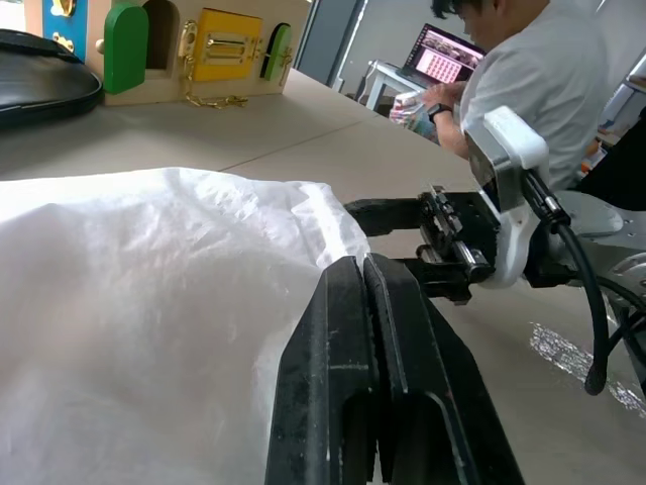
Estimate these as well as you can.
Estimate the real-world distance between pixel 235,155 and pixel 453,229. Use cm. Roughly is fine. 22
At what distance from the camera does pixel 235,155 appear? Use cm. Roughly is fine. 36
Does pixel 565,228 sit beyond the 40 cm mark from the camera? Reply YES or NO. NO
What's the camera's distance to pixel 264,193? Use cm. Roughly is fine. 15
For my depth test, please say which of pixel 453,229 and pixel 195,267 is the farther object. pixel 453,229
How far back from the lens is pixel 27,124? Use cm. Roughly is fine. 27
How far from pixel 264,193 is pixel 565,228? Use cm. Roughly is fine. 14
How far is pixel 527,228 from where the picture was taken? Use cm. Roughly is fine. 21
